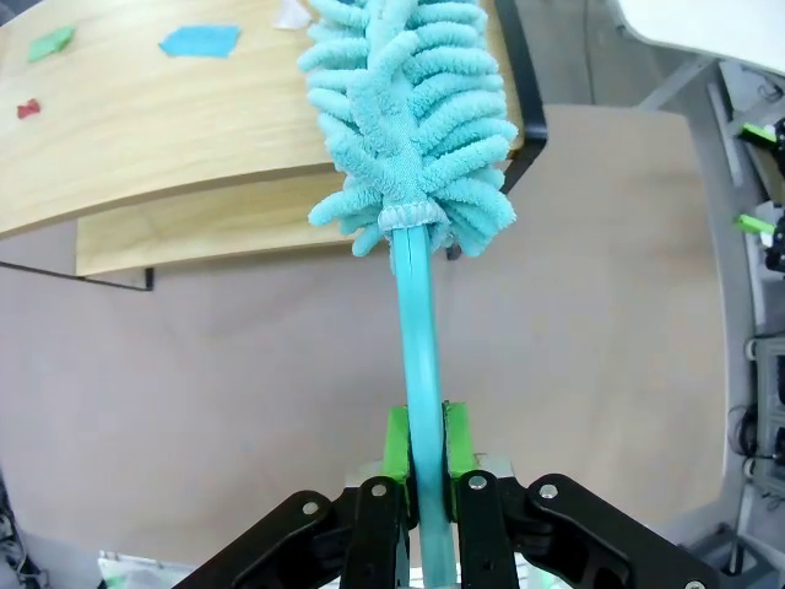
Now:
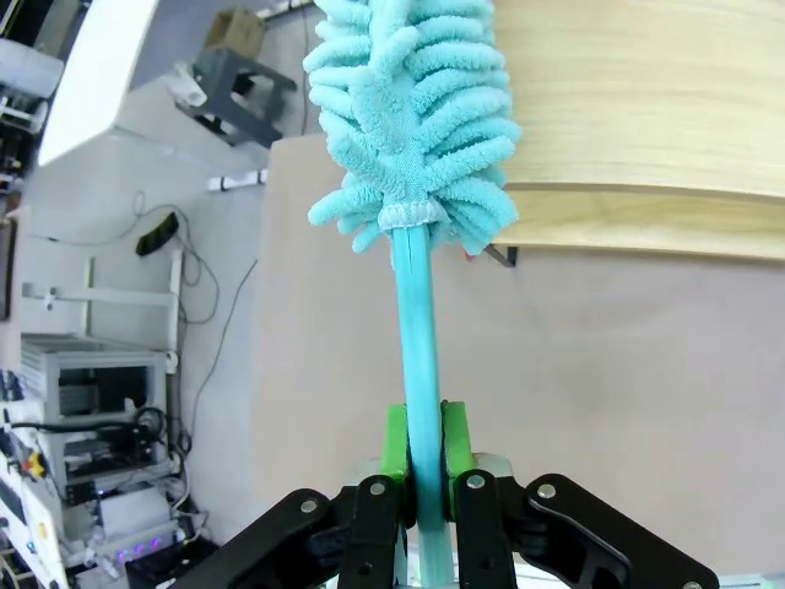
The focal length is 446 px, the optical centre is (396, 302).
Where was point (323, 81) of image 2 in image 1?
moved
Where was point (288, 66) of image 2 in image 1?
hidden
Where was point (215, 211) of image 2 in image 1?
out of view
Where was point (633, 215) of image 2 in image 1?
[183, 233]
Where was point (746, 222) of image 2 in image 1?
[296, 216]
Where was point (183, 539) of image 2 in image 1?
out of view
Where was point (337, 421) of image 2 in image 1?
[55, 453]
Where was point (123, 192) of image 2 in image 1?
out of view
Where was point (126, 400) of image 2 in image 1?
out of view
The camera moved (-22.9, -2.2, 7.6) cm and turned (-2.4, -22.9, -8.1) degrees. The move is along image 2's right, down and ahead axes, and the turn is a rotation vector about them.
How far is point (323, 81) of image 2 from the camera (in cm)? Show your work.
Same point in image 1: it moved, so can't triangulate
Depth by eye ~ 11.7 cm
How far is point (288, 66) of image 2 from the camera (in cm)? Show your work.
Same point in image 1: hidden, so can't triangulate
Depth by eye ~ 186.1 cm
